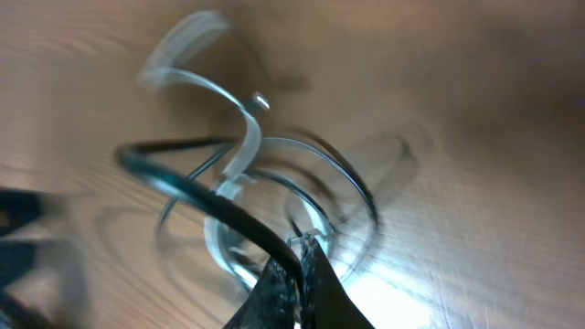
Could you check if pixel (79, 173) is closer to the camera than 8 in? (yes/no) -> No
I'd like to know the distance between pixel (79, 173) and pixel (266, 296). Measure in inches. Just the number. -> 16.7
Along the viewing direction, how far away is pixel (266, 296) (inches)? Just the number. -> 2.4
